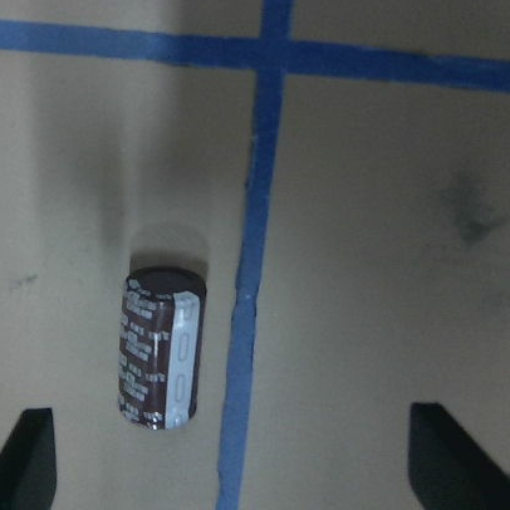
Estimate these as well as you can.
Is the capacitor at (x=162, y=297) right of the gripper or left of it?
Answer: left
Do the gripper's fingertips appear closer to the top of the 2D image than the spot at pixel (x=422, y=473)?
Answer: yes
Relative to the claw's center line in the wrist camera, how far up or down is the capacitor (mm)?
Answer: 25 millimeters up
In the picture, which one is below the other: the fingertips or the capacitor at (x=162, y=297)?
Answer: the fingertips
